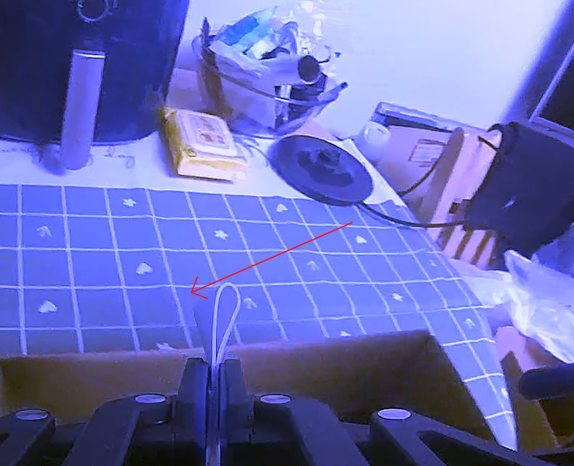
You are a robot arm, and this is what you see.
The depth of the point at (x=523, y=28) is one hundred seventeen centimetres.
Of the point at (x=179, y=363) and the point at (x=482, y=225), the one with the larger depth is the point at (x=482, y=225).
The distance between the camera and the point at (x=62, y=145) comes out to fifty-three centimetres.
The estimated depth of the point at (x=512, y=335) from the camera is seventy-six centimetres.
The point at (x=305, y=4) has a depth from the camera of eighty-four centimetres.
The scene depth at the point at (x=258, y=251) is sixty centimetres.
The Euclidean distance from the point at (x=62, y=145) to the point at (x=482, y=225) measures sixty-six centimetres.
